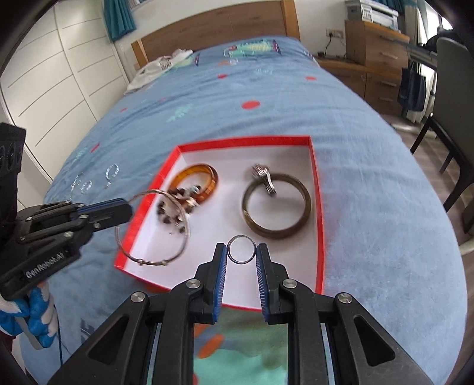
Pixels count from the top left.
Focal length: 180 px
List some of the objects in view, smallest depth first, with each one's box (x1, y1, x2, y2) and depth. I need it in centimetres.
amber bangle: [241, 173, 312, 239], 17.6 cm
red and white box: [115, 136, 325, 310], 21.4 cm
amber bangle: [168, 164, 218, 204], 23.1 cm
wooden drawer cabinet: [329, 68, 367, 99], 98.7 cm
white cloth bag: [124, 49, 193, 94], 102.6 cm

